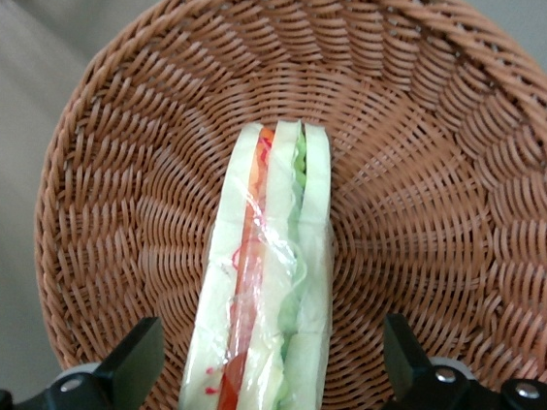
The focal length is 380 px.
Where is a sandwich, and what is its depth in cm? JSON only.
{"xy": [268, 284], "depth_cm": 14.6}
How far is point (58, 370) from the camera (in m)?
0.295
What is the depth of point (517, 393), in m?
0.094
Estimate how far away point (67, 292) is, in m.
0.226
